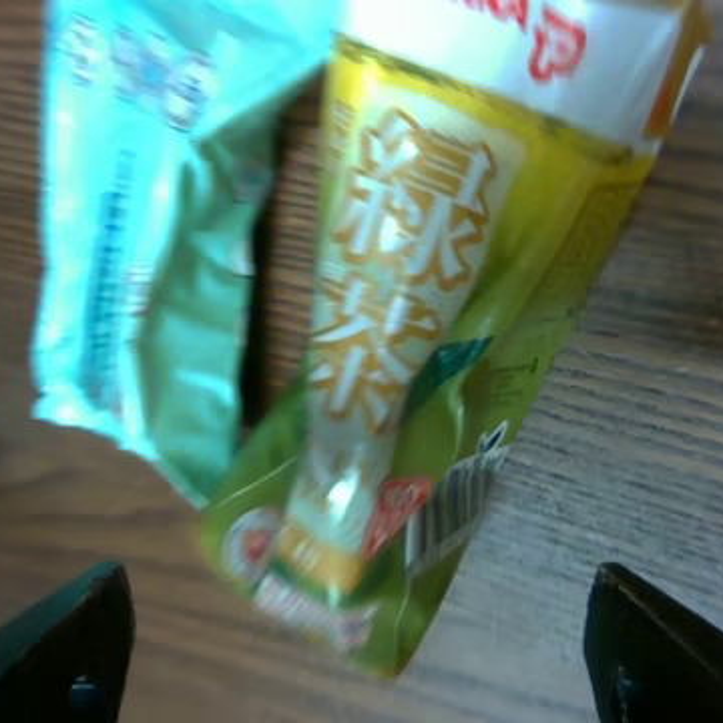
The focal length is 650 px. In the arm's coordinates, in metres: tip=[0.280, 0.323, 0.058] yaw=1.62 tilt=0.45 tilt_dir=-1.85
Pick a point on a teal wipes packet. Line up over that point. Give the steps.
Teal wipes packet: at (175, 73)
Where the gripper would land: (405, 529)
Error right in the image ≈ -0.056 m
Error up in the image ≈ 0.078 m
Image right, in the arm's axes = (cos(yaw), sin(yaw)) = (cos(1.62), sin(1.62)) = (-0.049, 0.999)
Image up, in the arm's axes = (-sin(yaw), cos(yaw)) = (-0.999, -0.049)
Move = error right * image right + error up * image up = -0.056 * (-0.049, 0.999) + 0.078 * (-0.999, -0.049) = (-0.075, -0.060) m
Target = tip + move = (0.280, 0.323) + (-0.075, -0.060) = (0.205, 0.263) m
Distance to move = sqrt((-0.075)^2 + (-0.060)^2) = 0.096 m
Lined up before the move (within 0.02 m)? 0.096 >= 0.02, so no
